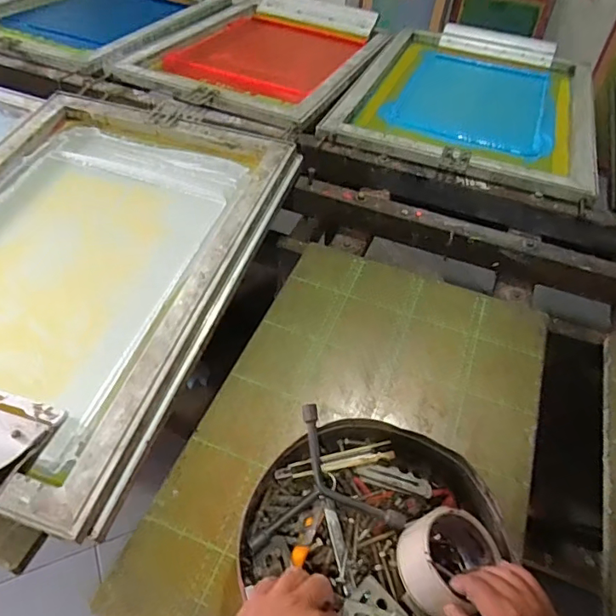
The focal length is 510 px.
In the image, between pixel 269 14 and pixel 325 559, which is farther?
pixel 269 14

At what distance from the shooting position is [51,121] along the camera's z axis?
901 millimetres

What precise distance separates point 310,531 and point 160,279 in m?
0.400

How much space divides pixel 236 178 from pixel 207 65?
513 millimetres

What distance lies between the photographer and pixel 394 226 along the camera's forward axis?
34.67 inches

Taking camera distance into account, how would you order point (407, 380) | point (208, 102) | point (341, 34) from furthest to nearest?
1. point (341, 34)
2. point (208, 102)
3. point (407, 380)

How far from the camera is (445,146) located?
37.50 inches

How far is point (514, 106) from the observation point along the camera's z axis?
119.5 cm

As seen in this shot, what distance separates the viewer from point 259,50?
130.4 centimetres

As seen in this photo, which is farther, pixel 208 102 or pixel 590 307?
pixel 208 102

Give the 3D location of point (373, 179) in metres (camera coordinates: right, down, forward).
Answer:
(0.127, -0.251, 0.987)

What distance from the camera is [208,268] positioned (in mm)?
701

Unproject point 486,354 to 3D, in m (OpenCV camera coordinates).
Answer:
(0.255, 0.066, 0.725)

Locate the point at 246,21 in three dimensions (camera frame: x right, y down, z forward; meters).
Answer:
(-0.174, -0.807, 1.426)

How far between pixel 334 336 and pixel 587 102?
941 millimetres

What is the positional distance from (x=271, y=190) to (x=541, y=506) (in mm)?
1042

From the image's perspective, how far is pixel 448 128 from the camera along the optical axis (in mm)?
1123

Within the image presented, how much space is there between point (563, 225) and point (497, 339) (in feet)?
0.999

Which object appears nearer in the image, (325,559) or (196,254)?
(325,559)

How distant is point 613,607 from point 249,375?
0.472 metres

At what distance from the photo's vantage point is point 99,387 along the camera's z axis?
0.614 m

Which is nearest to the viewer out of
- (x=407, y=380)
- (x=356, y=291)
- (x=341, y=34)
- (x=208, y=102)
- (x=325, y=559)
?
(x=325, y=559)

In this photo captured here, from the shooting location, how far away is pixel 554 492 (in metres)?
1.227
